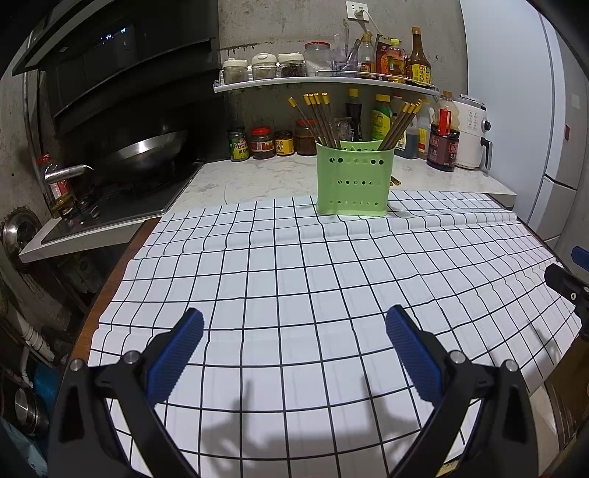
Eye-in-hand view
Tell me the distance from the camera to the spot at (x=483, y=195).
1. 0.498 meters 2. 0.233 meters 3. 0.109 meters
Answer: 1
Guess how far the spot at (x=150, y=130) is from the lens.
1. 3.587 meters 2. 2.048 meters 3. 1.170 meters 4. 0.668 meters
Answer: 4
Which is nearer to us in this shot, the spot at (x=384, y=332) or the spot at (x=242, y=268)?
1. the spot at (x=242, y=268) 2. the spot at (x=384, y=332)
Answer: 2
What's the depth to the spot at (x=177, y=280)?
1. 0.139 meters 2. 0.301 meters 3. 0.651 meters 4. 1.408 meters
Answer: 2
